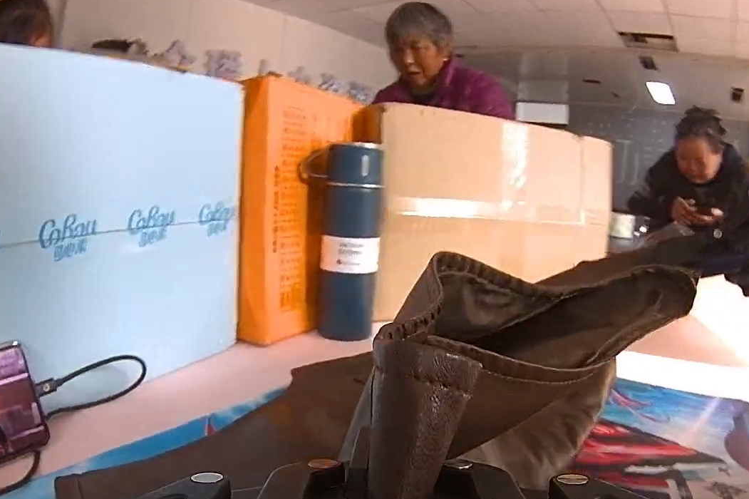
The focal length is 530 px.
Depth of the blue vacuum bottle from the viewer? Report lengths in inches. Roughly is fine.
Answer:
23
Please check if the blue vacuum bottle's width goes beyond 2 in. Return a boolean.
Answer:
True
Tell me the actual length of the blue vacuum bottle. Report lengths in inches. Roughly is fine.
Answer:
9
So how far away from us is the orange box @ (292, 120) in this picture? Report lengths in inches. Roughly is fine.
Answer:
22
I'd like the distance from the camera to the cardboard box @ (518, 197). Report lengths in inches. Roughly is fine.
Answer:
29
